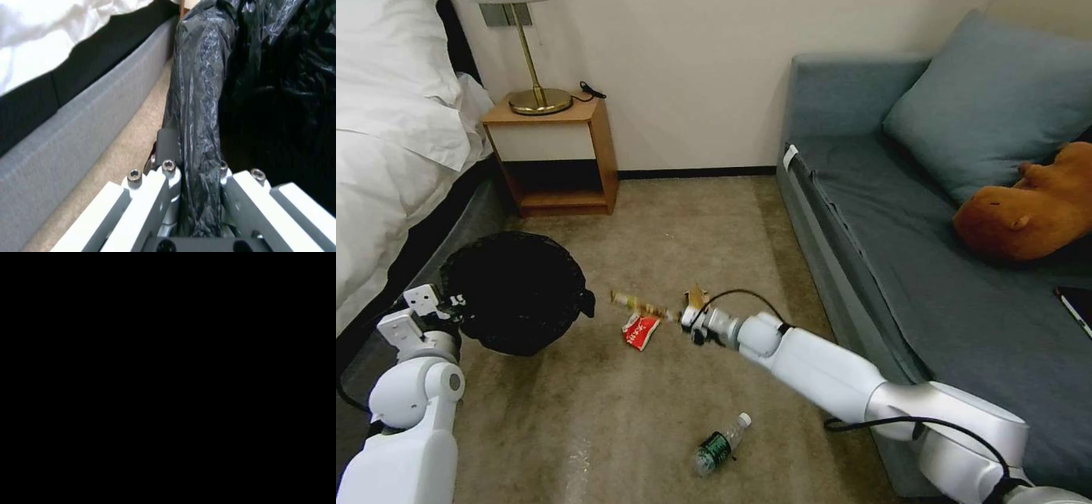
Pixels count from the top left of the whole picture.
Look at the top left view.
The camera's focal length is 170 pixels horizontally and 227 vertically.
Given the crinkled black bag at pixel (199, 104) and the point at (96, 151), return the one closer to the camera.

Pretty sure it's the crinkled black bag at pixel (199, 104).

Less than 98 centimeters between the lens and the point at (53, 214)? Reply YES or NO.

YES

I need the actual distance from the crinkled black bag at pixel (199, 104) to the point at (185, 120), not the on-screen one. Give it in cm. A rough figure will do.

roughly 1 centimeter

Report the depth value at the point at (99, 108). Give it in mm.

About 493 millimeters from the camera.

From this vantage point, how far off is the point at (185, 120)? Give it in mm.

The camera is 104 millimeters from the point at (185, 120).

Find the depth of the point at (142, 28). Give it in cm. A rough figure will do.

Roughly 70 centimeters from the viewpoint.

